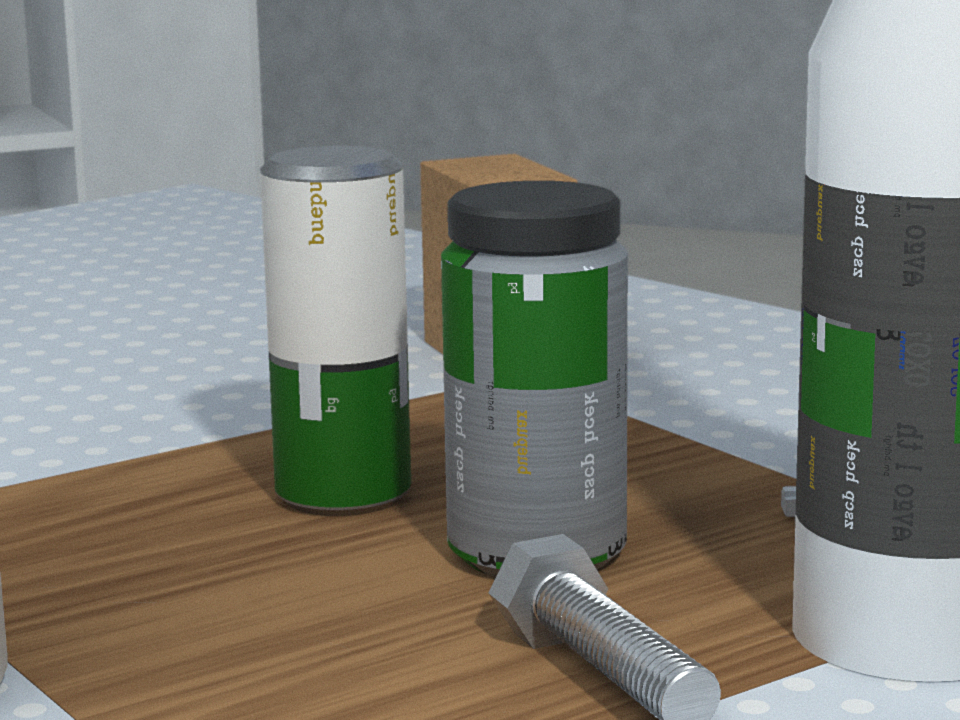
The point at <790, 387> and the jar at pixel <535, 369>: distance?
About 27.8 cm.
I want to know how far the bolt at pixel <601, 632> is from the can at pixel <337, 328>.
roughly 18.9 cm
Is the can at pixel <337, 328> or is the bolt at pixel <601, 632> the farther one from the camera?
The can is deeper.
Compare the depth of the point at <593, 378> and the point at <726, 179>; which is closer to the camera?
That would be the point at <593, 378>.
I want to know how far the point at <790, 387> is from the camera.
92.0 cm.
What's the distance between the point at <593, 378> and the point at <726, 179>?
Close to 375.4 cm.
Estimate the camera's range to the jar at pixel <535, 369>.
The camera is 67.1 cm from the jar at pixel <535, 369>.
